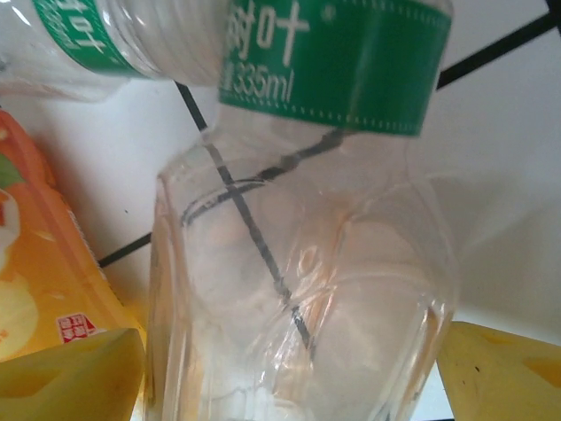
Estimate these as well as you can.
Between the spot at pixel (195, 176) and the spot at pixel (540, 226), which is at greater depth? The spot at pixel (195, 176)
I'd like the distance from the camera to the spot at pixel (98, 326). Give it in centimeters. About 12.9 centimeters
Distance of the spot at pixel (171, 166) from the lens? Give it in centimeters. About 13.2 centimeters
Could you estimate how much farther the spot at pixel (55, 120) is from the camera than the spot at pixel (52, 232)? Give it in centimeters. About 2.5 centimeters
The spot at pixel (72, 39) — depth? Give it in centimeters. About 7.8 centimeters
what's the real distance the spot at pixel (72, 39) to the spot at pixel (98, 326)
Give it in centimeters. About 9.9 centimeters
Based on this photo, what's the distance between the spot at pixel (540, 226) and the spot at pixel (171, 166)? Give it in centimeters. About 11.8 centimeters
